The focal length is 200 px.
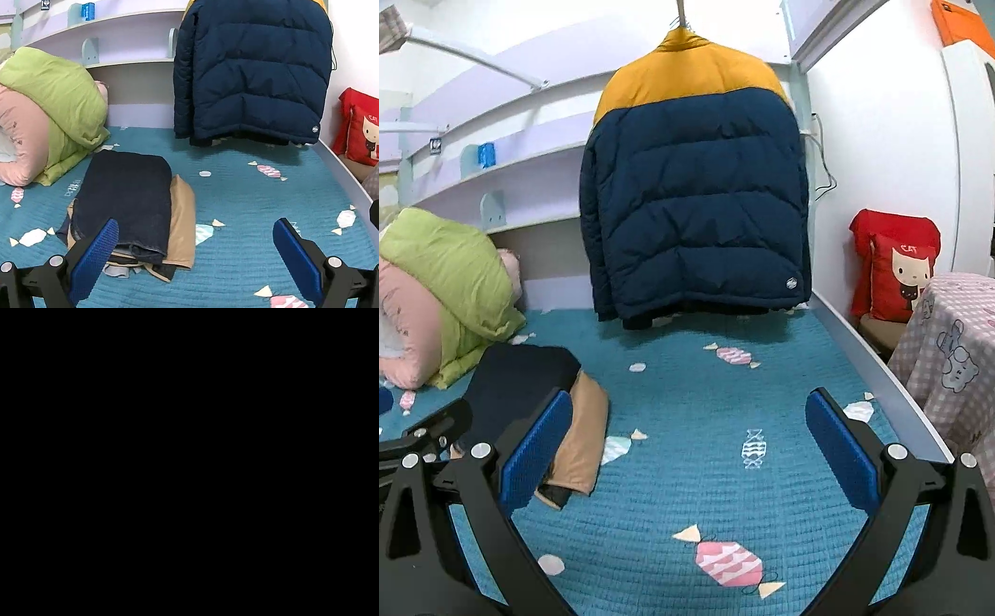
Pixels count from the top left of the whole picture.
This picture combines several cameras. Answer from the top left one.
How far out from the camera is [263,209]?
0.580m

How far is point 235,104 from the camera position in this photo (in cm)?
71.1

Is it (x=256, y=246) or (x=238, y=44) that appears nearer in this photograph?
(x=256, y=246)

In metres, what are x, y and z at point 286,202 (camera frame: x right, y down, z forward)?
(0.324, 0.159, 0.602)

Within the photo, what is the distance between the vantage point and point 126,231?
14.81 inches

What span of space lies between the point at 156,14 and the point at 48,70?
0.578 meters

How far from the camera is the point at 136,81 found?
104.0 cm

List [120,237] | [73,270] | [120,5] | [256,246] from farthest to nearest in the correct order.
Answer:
[120,5], [256,246], [120,237], [73,270]

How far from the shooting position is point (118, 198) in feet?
1.486

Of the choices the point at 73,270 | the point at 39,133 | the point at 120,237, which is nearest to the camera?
the point at 73,270

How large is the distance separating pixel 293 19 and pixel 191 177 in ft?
2.264

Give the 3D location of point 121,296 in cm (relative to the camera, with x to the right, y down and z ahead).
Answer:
(-15.1, 30.4, 33.6)

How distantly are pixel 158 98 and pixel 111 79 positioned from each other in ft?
1.002

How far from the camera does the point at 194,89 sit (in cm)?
65.3

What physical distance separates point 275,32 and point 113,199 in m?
0.716

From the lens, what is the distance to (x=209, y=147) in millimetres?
940

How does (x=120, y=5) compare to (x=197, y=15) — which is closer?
(x=197, y=15)

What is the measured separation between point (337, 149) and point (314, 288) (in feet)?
4.150

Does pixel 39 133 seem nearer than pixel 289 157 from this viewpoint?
Yes

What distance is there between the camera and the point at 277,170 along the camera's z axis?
0.764m

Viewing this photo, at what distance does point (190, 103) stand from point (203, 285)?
22.86 inches

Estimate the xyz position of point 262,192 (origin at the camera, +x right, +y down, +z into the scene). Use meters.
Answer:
(0.250, 0.130, 0.657)

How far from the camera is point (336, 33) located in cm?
75.3
